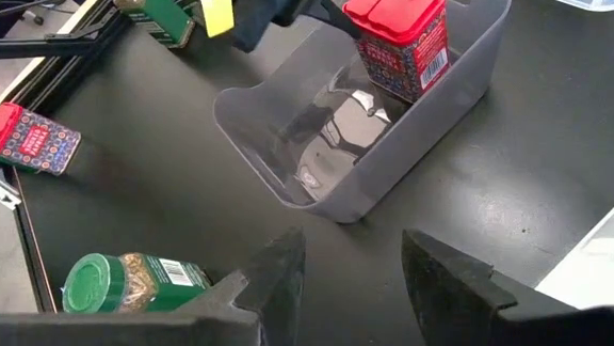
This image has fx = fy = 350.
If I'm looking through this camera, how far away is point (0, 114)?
~44 cm.
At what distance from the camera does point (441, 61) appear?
~27 cm.
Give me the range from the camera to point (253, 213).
~34 cm.
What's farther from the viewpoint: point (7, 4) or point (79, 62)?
Point (7, 4).
